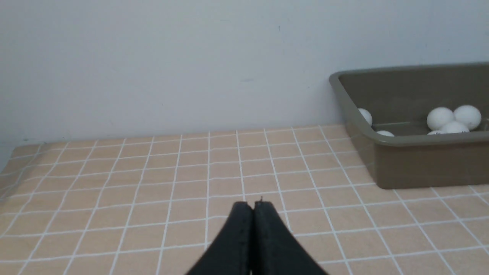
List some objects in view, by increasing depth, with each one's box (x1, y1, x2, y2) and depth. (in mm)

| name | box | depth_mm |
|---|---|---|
| white ball | [440, 121, 470, 134] | 499 |
| white ball | [454, 105, 481, 131] | 535 |
| white ball | [427, 107, 455, 131] | 537 |
| white ball | [358, 108, 372, 126] | 550 |
| dark gray bin | [329, 63, 489, 189] | 579 |

